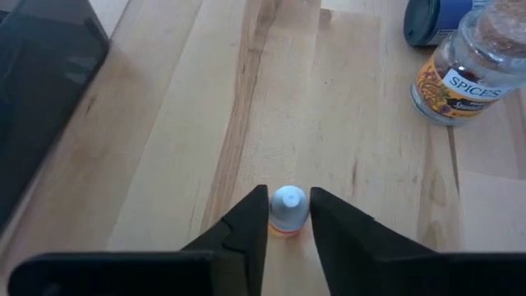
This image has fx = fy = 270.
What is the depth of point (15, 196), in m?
0.14
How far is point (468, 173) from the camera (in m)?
0.15
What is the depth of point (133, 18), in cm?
19.3
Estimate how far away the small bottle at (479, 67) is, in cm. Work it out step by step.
Real span ≈ 3.8 cm
Opposite edges: (456, 33), (500, 97)
Span in the image = sqrt((500 - 456)^2 + (97 - 33)^2) = 78 px
Depth = focal length * real span / span in the image = 270 * 3.8 / 78 = 13.2 cm
